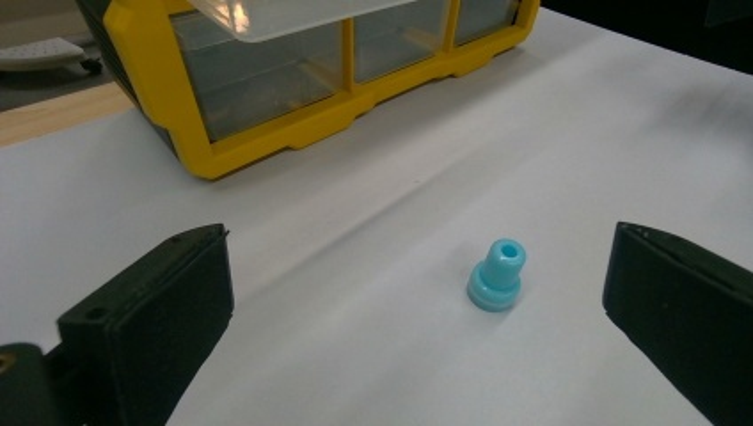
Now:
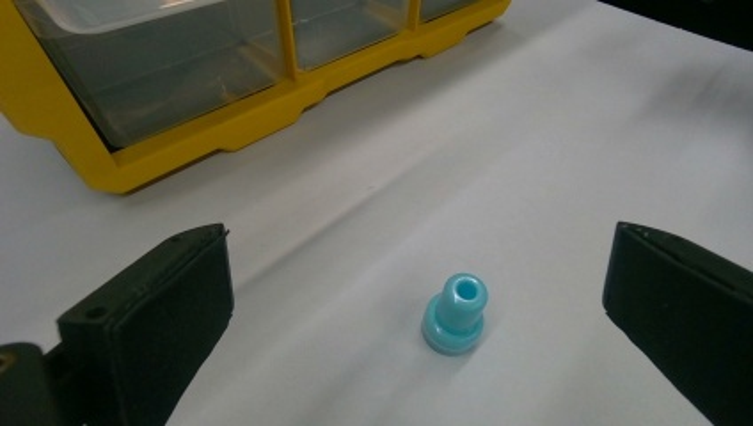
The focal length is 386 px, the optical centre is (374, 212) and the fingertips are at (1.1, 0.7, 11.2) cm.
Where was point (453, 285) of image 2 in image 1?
[497, 247]
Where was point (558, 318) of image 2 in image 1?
[583, 287]
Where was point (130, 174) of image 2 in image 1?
[221, 163]
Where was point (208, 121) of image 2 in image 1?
[281, 123]
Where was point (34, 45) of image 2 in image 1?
[177, 55]
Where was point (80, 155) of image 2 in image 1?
[190, 143]
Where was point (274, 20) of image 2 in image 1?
[337, 41]
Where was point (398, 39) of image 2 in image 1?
[434, 60]
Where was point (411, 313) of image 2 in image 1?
[457, 279]
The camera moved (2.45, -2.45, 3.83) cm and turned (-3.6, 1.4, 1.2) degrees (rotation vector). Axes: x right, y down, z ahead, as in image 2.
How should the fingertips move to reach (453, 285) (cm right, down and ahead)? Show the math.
Match in image 1: (497, 247)
Lens distortion: small
With the camera's turn undone = (497, 247) rotated by (3.6, -1.4, -1.2) degrees = (487, 220)
Shift in y = 220 - 285 = -65 px
Pixels from centre = 220 - 212 = 8 px
Depth = (focal length · move down - pixels from centre · move ahead) / shift = (386 · (-2.45) - 8 · 3.83) / (-65) = (-945.7 - 30.64) / (-65) = -976.34 / (-65) = 15.0 cm
Right of the camera = (x - centre x) · depth / focal length = (453 - 374) · 15.0 / 386 = 3.1 cm
Down from the camera = (y - centre y) · depth / focal length = (285 - 212) · 15.0 / 386 = 2.8 cm
Offset = (right, down, depth) - fingertips = (3.1, 2.8, 15.0) - (1.1, 0.7, 11.2) = (2.0, 2.1, 3.8) cm
Would closing now pinch that exact spot? no
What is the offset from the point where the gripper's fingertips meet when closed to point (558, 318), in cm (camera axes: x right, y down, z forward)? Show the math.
Match in image 1: (583, 287)
Lens distortion: small
With the camera's turn undone = (583, 287) rotated by (3.6, -1.4, -1.2) degrees = (570, 257)
Shift in y = 257 - 318 = -61 px
Pixels from centre = 257 - 212 = 45 px
Depth = (focal length · move down - pixels from centre · move ahead) / shift = (386 · (-2.45) - 45 · 3.83) / (-61) = (-945.7 - 172.35) / (-61) = -1118.05 / (-61) = 18.3 cm
Right of the camera = (x - centre x) · depth / focal length = (558 - 374) · 18.3 / 386 = 8.7 cm
Down from the camera = (y - centre y) · depth / focal length = (318 - 212) · 18.3 / 386 = 5.0 cm
Offset = (right, down, depth) - fingertips = (8.7, 5.0, 18.3) - (1.1, 0.7, 11.2) = (7.6, 4.3, 7.1) cm
Would closing now pinch that exact spot? no
